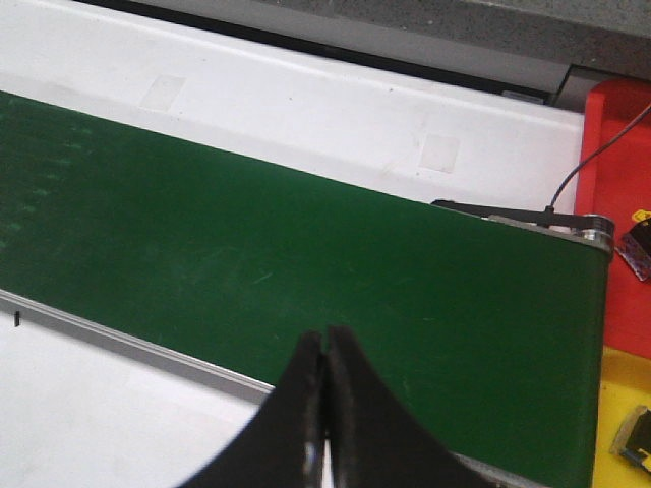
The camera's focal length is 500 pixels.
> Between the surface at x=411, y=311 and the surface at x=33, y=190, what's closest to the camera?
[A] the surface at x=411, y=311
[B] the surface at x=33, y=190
A
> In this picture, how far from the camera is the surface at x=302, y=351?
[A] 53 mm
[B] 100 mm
B
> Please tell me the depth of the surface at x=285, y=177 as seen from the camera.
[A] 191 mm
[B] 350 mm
B
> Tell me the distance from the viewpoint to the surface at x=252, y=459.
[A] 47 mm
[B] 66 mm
B
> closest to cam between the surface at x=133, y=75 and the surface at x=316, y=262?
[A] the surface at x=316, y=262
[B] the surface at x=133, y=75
A
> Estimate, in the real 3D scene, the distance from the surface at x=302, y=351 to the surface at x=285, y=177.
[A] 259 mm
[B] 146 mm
A
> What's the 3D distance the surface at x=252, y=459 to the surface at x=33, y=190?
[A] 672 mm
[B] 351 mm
B
